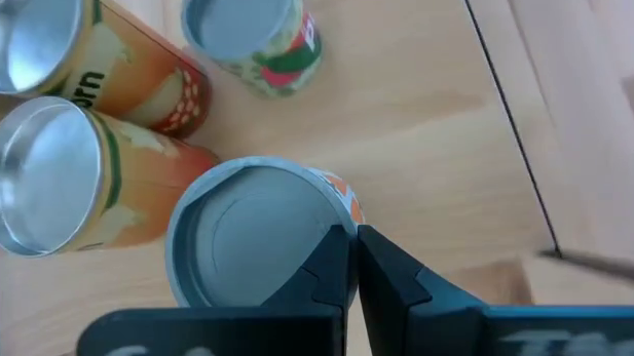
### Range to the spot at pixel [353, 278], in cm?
9

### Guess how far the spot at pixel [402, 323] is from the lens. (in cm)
6

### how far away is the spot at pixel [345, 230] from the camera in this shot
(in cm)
10

